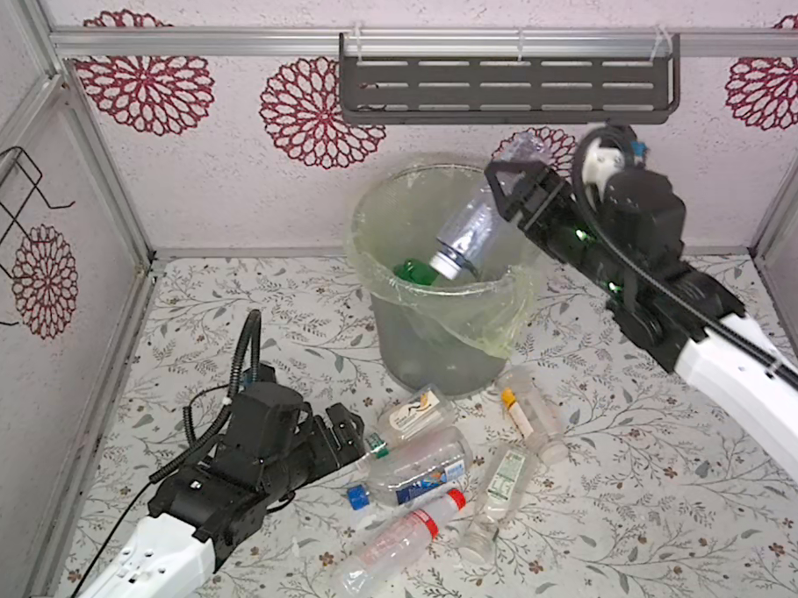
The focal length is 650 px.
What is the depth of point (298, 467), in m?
0.689
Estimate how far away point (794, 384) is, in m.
0.496
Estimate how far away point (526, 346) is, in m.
1.100
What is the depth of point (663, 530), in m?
0.897
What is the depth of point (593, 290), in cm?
118.8
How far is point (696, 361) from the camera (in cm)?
53.5
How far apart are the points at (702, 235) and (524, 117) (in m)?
0.519
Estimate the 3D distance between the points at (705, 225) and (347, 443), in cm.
87.4
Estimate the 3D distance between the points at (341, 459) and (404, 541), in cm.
18.2
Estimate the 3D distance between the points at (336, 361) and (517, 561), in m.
0.424
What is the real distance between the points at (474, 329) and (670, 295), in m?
0.349
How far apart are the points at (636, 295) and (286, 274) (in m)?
0.787
